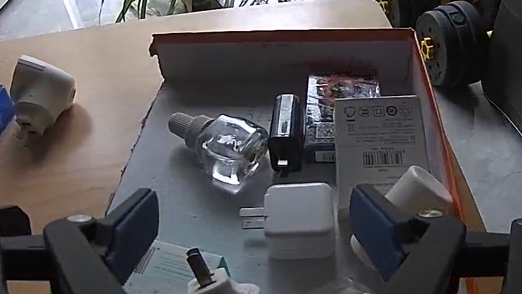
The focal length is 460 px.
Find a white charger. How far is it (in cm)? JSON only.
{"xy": [303, 217], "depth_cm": 25.3}
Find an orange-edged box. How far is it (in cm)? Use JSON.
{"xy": [428, 86], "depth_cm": 30.6}
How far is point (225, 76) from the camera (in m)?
0.404
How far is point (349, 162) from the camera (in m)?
0.273
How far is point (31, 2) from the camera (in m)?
1.616
